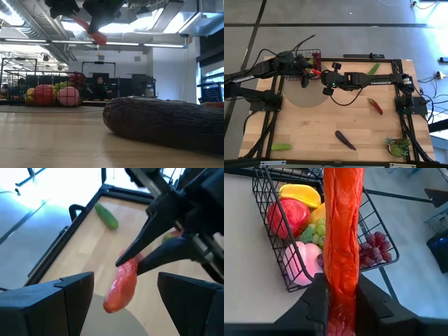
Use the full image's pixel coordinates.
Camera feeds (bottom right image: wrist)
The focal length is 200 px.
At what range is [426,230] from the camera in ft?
9.73

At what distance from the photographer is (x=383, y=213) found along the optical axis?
2.48 meters

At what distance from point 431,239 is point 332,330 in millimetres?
2998

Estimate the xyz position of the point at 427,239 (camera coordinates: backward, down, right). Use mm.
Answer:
(-2860, -178, 1263)

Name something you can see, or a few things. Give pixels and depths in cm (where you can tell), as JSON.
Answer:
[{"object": "basket", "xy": [272, 182]}, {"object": "red chili", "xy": [343, 237], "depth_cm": 8.8}]

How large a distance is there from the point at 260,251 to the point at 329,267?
1.002 ft

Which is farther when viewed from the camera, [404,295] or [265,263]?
[404,295]

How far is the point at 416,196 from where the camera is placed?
3360mm

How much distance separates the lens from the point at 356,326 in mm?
75

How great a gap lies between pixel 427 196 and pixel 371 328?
4055 mm

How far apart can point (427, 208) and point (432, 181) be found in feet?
3.79

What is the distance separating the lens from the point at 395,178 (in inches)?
127.96

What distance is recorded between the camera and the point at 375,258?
0.34m

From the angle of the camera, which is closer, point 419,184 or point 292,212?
point 292,212

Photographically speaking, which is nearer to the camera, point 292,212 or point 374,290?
point 374,290

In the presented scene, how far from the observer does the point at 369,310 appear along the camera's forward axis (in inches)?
2.75

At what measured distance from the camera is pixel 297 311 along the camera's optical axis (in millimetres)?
66

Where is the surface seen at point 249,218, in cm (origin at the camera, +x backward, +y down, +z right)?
(-38.0, -6.8, -17.8)
